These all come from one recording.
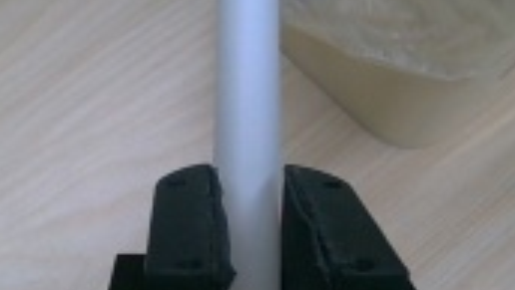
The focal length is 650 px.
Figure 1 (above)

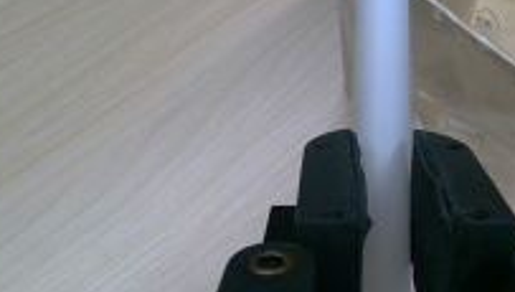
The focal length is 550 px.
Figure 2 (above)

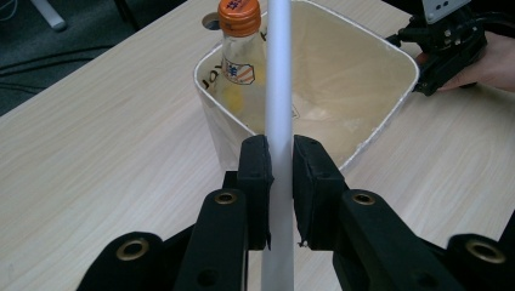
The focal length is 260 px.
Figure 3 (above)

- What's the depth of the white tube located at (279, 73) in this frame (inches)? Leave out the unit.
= 4.4
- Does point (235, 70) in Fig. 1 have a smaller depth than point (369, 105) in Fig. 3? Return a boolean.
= true
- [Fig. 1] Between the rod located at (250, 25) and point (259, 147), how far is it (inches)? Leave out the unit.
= 0.9
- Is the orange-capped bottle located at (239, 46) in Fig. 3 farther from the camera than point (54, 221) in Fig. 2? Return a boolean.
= false
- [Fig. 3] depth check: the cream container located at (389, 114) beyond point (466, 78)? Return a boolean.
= false
